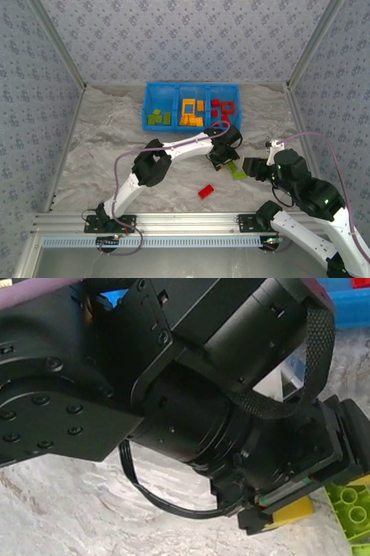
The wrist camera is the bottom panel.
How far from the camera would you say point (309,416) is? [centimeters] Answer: Around 25.4 cm.
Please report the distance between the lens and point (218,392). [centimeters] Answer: The depth is 22.2 cm.
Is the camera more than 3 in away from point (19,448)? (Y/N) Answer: Y
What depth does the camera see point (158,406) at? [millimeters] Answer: 204 mm.
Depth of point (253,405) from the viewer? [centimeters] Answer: 21.9 cm, roughly.
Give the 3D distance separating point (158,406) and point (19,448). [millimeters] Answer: About 63 mm.
